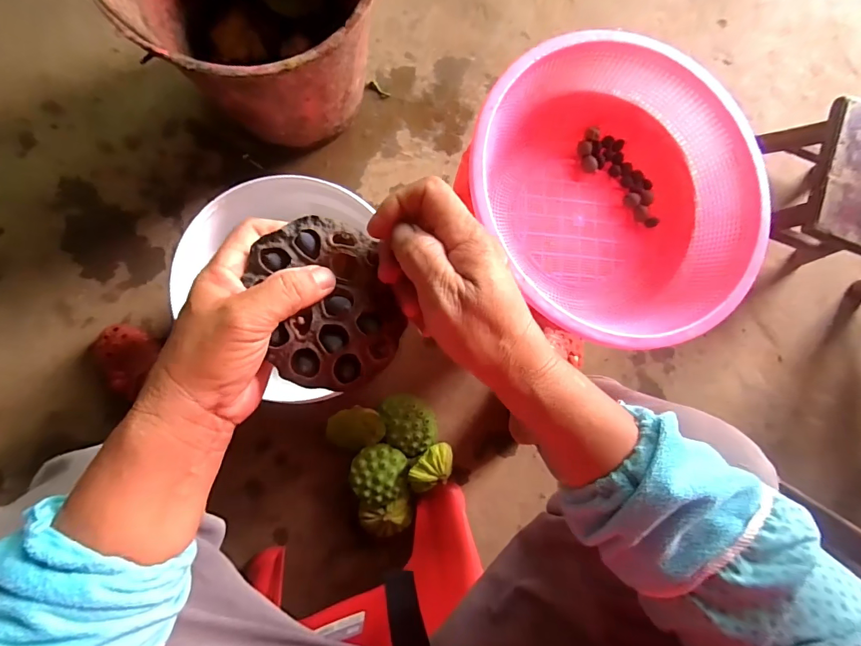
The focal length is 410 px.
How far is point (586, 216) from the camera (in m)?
0.40
